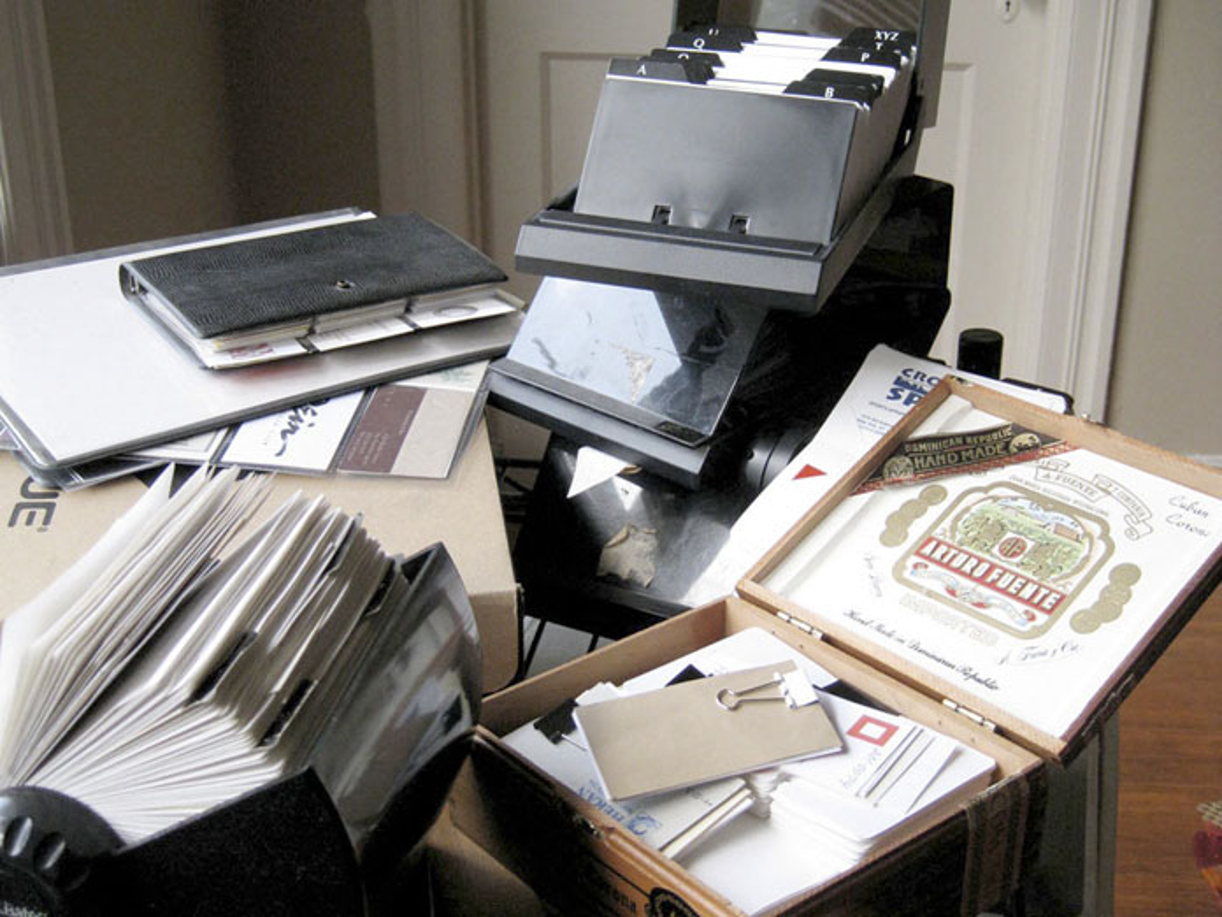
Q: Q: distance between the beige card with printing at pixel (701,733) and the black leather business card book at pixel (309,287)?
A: 34.1 cm.
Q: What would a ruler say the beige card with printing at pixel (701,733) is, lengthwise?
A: 9.2 cm.
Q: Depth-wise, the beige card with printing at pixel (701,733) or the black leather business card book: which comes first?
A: The beige card with printing.
